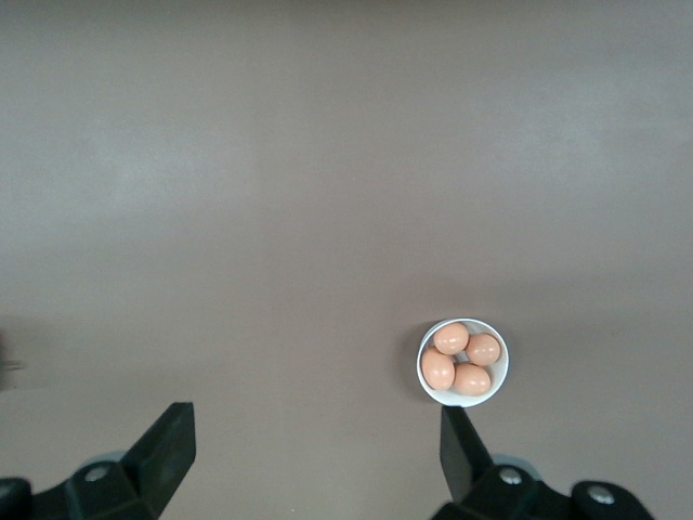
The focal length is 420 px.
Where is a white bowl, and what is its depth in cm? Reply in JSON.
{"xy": [448, 398], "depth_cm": 54.4}
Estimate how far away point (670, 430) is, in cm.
59.2
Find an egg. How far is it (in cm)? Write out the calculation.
Position in the image: (436, 365)
Endpoints: (437, 350), (437, 389)
Apparent span = 389 − 350 = 39 px
Real span ≈ 4.9 cm
Distance = focal length × real span / apparent span = 420 × 4.9 / 39 = 52.8 cm
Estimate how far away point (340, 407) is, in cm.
58.2
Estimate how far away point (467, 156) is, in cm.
54.2
